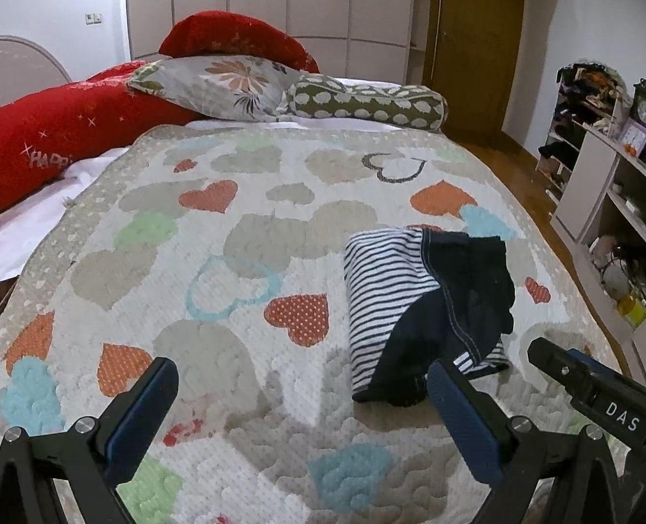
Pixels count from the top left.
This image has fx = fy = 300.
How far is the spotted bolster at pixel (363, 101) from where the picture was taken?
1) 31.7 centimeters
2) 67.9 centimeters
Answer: 2
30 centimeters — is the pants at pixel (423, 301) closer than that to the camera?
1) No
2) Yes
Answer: 2
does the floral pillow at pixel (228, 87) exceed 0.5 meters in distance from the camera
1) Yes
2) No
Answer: 1
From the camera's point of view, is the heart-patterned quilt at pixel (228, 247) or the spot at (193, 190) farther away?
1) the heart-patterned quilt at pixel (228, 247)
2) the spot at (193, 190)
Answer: 2
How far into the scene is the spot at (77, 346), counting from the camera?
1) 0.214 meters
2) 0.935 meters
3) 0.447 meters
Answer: 1
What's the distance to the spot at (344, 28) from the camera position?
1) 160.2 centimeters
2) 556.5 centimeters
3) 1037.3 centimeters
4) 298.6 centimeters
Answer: 1
